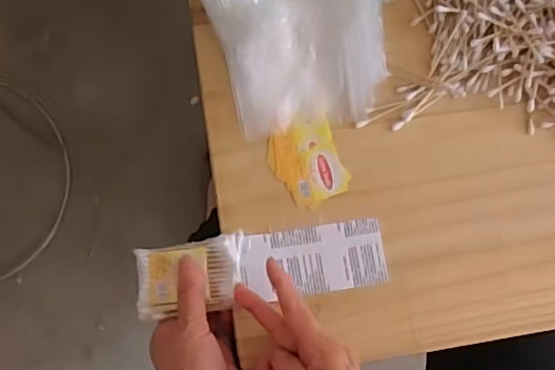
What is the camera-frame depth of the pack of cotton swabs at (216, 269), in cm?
44.0
